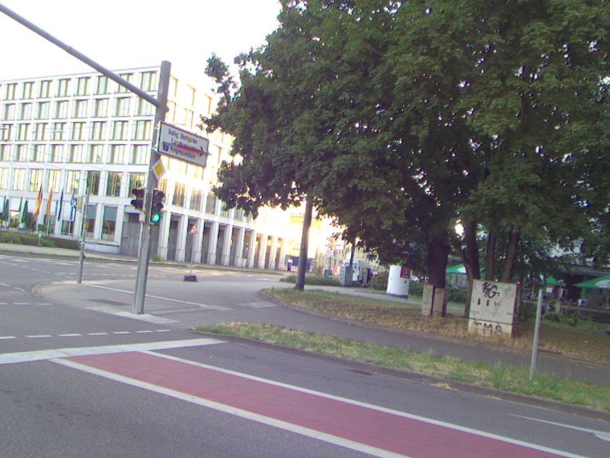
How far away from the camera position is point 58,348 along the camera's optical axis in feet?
26.5

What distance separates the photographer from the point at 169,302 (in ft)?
57.4

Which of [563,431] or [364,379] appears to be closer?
[563,431]

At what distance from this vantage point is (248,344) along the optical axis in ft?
38.1

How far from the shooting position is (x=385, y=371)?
1042 centimetres

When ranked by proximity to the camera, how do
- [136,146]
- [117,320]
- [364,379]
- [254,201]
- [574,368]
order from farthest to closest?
[136,146] > [254,201] > [574,368] > [117,320] > [364,379]

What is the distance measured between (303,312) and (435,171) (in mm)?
6642

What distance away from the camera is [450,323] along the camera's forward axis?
59.4 ft

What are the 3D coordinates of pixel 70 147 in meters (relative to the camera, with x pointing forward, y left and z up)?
(73.79, 31.99, 10.75)

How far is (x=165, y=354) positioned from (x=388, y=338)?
302 inches

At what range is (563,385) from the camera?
11124mm

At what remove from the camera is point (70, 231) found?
210ft

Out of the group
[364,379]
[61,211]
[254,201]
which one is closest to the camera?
[364,379]

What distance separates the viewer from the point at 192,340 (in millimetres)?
11240

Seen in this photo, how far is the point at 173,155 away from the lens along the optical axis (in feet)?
47.2

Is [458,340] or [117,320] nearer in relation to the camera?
[117,320]

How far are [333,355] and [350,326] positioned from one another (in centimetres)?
593

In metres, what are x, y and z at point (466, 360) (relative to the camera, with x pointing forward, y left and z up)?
(12.89, -3.57, -2.84)

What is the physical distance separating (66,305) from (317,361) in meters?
7.53

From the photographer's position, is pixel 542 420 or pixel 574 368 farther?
pixel 574 368

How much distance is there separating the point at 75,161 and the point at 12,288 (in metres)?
61.8

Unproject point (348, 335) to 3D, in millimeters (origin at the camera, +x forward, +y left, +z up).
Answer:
(14816, -1105, -2702)

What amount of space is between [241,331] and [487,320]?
7353mm
